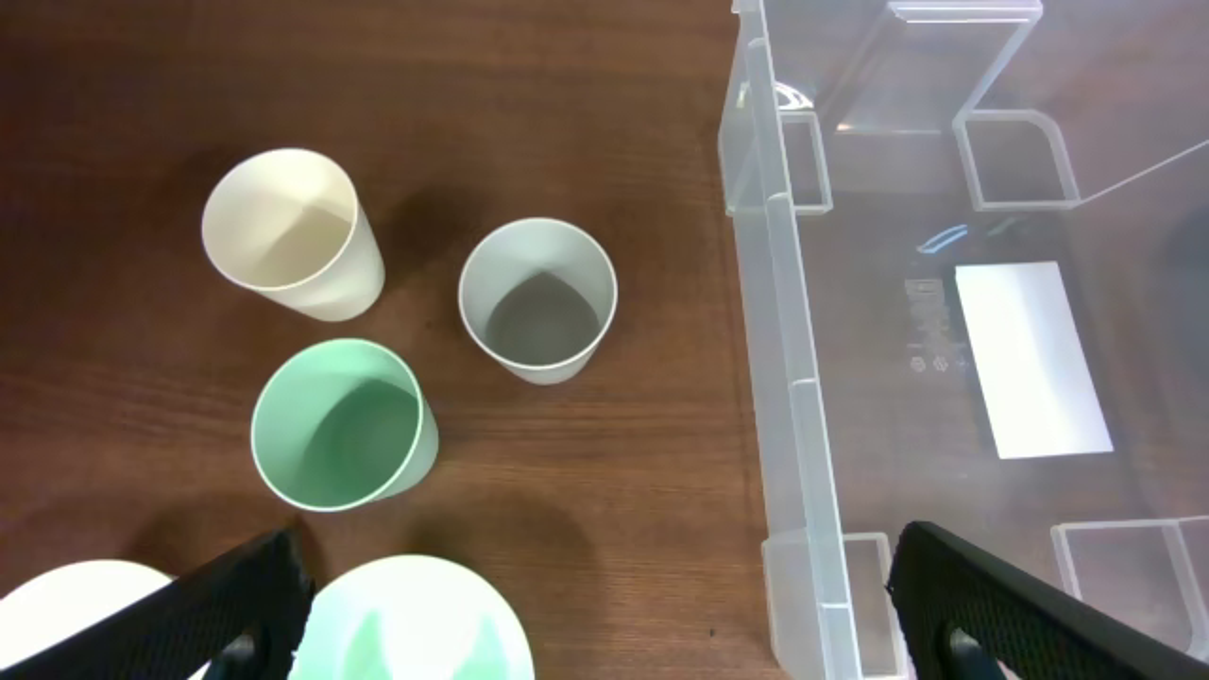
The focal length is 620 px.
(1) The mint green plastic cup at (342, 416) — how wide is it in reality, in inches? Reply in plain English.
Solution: Just about 3.7 inches.
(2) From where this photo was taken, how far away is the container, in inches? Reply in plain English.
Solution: 17.0 inches from the camera.
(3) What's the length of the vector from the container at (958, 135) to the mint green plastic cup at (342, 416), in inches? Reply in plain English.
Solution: The distance is about 17.6 inches.
